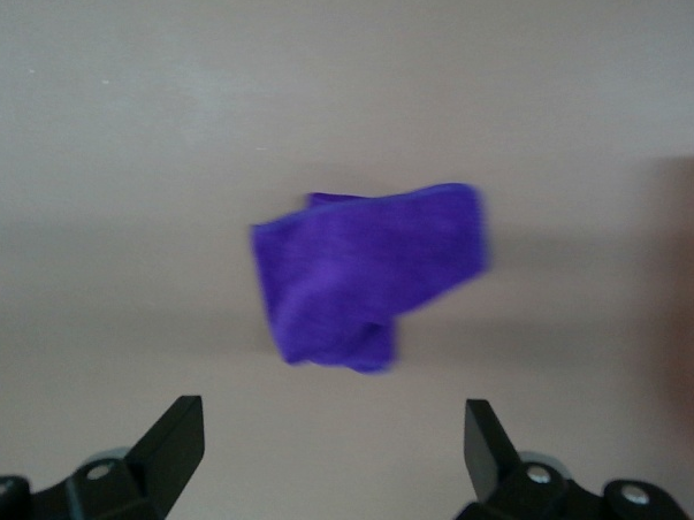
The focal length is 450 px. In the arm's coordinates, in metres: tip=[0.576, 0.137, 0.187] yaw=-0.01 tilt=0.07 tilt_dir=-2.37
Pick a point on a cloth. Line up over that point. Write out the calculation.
Cloth: at (371, 274)
Where the gripper would land: (362, 289)
Gap right in the picture ≈ 0.007 m
Gap up in the picture ≈ 0.011 m
Picture right, in the arm's axes = (cos(yaw), sin(yaw)) = (cos(-0.01), sin(-0.01)) = (1.000, -0.010)
Picture up, in the arm's axes = (-sin(yaw), cos(yaw)) = (0.010, 1.000)
Move = gap right × picture right + gap up × picture up = 0.007 × (1.000, -0.010) + 0.011 × (0.010, 1.000) = (0.007, 0.011) m
Goal = tip + move = (0.576, 0.137) + (0.007, 0.011) = (0.583, 0.148) m
Length of the move = √(0.007² + 0.011²) = 0.013 m
Lined up already (within 0.02 m)? 0.013 < 0.02, so yes
